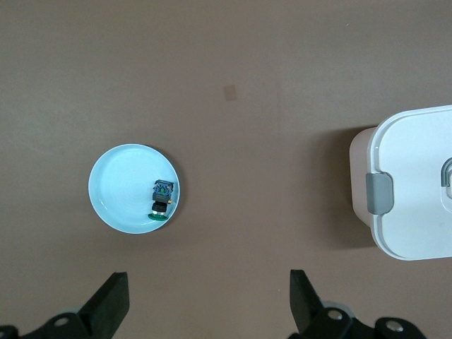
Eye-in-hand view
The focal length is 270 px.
For the gripper to line up with the white plate at pixel (124, 174), what vertical move in the gripper frame is needed? Up: 2.3cm
Operator question: is the white plate at pixel (124, 174) on the right of the gripper? (yes/no) No
How far does the arm still need to advance before the fingertips are even with the white plate at pixel (124, 174)? Roughly 40.1cm
